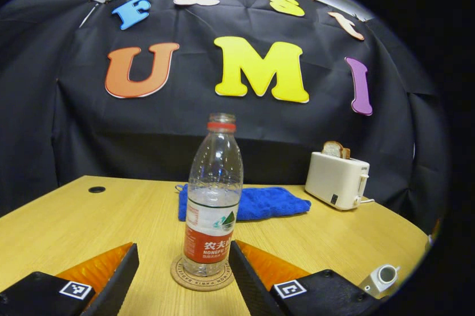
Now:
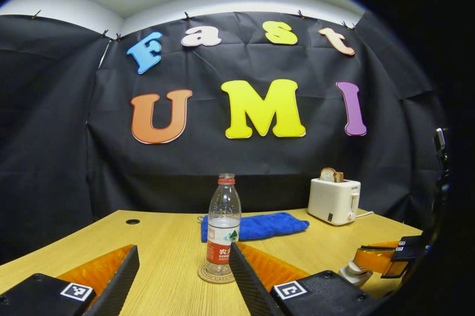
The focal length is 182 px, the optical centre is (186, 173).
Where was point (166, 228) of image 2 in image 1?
[135, 199]
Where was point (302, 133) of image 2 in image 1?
[305, 99]
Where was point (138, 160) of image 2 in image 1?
[108, 116]
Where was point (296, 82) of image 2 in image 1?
[301, 48]
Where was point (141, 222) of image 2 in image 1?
[106, 190]
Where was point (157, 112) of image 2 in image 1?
[136, 65]
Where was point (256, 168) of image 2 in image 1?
[249, 132]
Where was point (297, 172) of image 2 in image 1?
[296, 141]
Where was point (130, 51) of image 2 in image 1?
[116, 10]
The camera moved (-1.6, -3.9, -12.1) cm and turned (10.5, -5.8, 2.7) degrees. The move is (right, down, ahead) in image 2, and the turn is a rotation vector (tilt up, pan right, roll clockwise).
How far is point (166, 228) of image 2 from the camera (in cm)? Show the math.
Match in image 1: (135, 199)
Lens distortion: too large to triangulate
Estimated depth ≈ 56.4 cm
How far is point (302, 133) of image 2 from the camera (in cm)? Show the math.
Match in image 1: (305, 99)
Lens distortion: too large to triangulate
Estimated depth ≈ 63.5 cm
